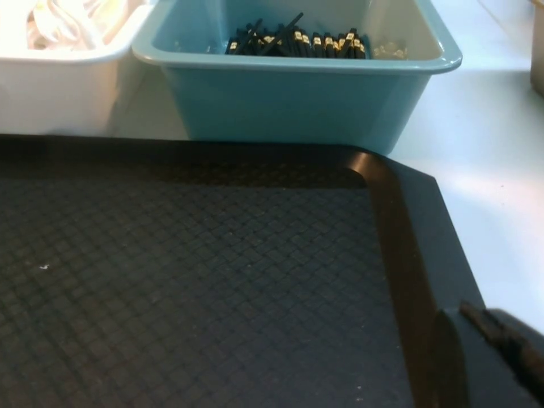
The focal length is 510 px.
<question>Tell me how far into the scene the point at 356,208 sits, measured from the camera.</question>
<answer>About 0.351 m.</answer>
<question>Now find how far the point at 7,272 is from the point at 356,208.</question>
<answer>About 0.220 m.</answer>
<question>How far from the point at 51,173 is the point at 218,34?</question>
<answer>About 0.287 m.</answer>
